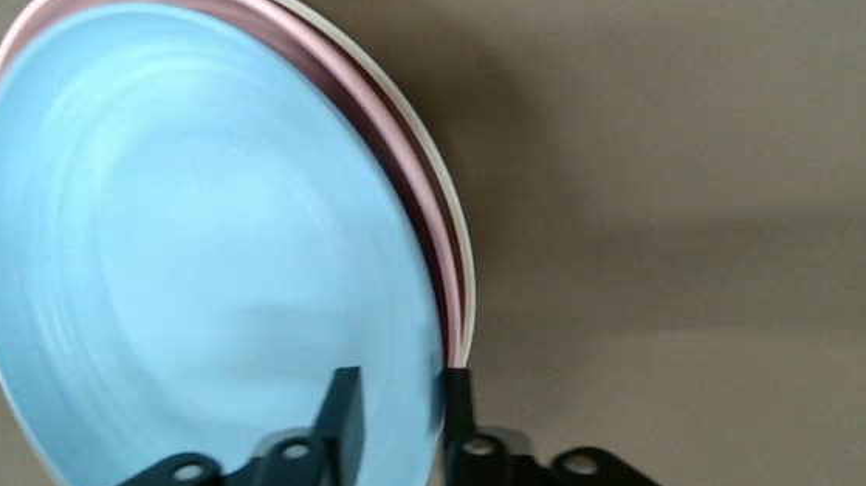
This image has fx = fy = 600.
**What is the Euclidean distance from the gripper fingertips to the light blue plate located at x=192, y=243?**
9.2cm

